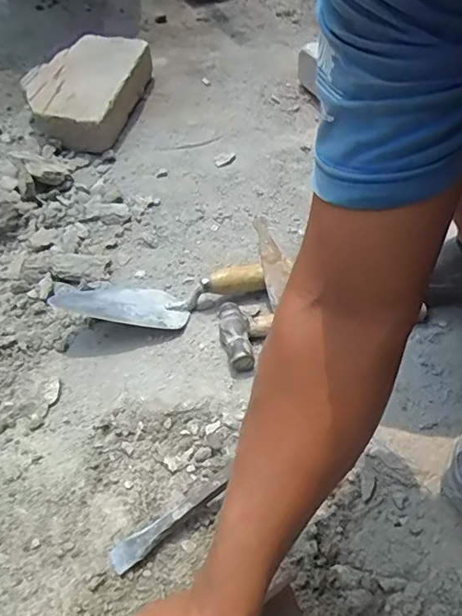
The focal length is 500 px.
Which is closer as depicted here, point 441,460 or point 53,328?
point 441,460

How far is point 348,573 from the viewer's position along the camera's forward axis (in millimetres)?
456

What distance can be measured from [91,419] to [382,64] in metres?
0.449

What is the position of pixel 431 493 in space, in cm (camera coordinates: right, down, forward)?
(18.9, 17.6, 47.1)

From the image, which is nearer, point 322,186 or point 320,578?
point 322,186

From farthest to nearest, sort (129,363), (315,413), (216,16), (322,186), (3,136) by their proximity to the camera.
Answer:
(216,16) → (3,136) → (129,363) → (315,413) → (322,186)

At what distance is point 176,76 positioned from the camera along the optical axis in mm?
1135

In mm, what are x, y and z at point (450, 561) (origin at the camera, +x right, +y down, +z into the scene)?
(197, 228, 447)

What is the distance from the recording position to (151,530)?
458 mm

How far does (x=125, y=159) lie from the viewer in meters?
0.928

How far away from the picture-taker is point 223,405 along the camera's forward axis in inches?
21.51

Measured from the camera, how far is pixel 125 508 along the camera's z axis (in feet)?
1.609

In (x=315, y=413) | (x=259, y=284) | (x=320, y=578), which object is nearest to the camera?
(x=315, y=413)

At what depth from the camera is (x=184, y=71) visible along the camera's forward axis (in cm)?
115.3

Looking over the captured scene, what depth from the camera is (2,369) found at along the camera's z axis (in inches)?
23.05

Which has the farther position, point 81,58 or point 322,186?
point 81,58

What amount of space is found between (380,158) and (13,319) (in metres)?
0.521

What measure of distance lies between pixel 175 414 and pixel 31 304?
249 mm

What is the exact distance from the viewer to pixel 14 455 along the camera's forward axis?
513mm

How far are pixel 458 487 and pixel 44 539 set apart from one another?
377 mm

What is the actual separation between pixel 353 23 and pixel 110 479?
0.449 metres

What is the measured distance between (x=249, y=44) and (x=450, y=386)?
1038 mm

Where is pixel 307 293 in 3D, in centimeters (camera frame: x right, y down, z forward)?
(4.8, -0.9, 31.2)
